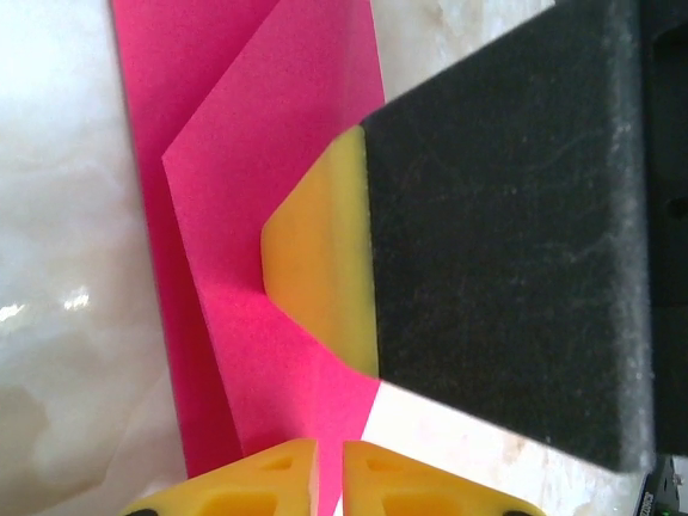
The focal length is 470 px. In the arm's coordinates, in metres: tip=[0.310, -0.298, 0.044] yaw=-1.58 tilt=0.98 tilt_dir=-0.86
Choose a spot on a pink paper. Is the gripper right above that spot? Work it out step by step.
Pink paper: at (302, 83)
Spot straight below the gripper: (247, 444)
Error right in the image ≈ 0.016 m
Error up in the image ≈ 0.099 m
Image right, in the arm's axes = (cos(yaw), sin(yaw)) = (cos(-1.58), sin(-1.58)) = (-0.009, -1.000)
Image up, in the arm's axes = (-sin(yaw), cos(yaw)) = (1.000, -0.009)
Move = error right × image right + error up × image up = 0.016 × (-0.009, -1.000) + 0.099 × (1.000, -0.009) = (0.099, -0.017) m
Target = tip + move = (0.310, -0.298) + (0.099, -0.017) = (0.409, -0.315) m
Length of the move = √(0.099² + (-0.017)²) = 0.100 m
Lined up (within 0.02 m)? 0.100 ≥ 0.02, so no
